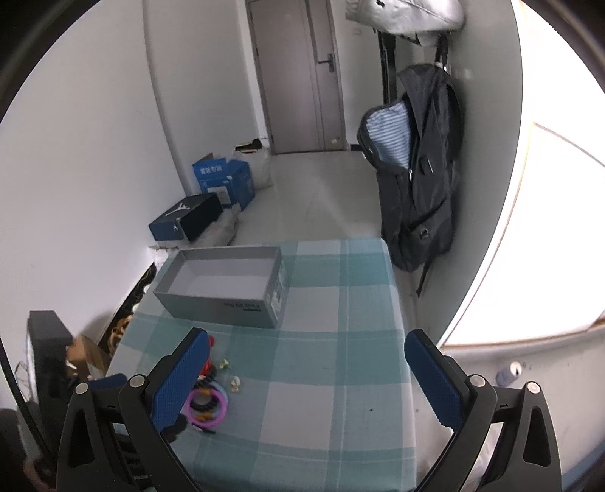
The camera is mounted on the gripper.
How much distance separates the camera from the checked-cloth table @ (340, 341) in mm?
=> about 271 mm
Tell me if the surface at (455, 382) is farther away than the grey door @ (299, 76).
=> no
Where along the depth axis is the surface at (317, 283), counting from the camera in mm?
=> about 346 mm
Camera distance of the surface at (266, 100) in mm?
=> about 2015 mm
